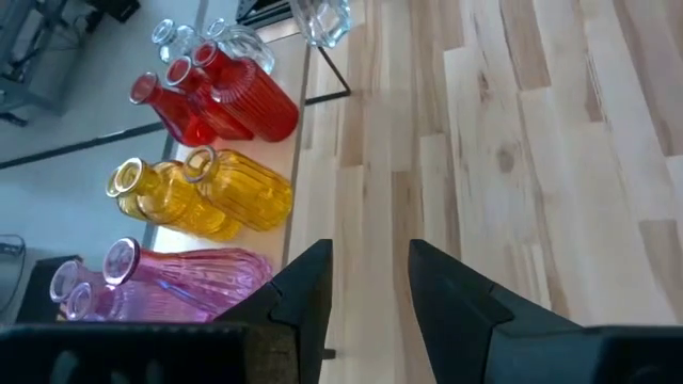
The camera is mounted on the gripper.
- The pink vase @ column 211, row 277 stays put while the red vase @ column 190, row 131 is moved to it. Is that move closer to the camera or farther from the camera?
A: closer
B: farther
- A: closer
- Moving left or right — which one takes the gripper away from the red vase @ column 190, row 131?
A: right
B: left
- A: right
- In this photo, is the gripper on the right or the left side of the pink vase @ column 211, row 277?
A: left
B: right
- B: right
- As the picture shows it, must the yellow vase @ column 240, row 186 be moved right or left so that it lines up with the unmoving gripper?
A: right
B: left
- A: right
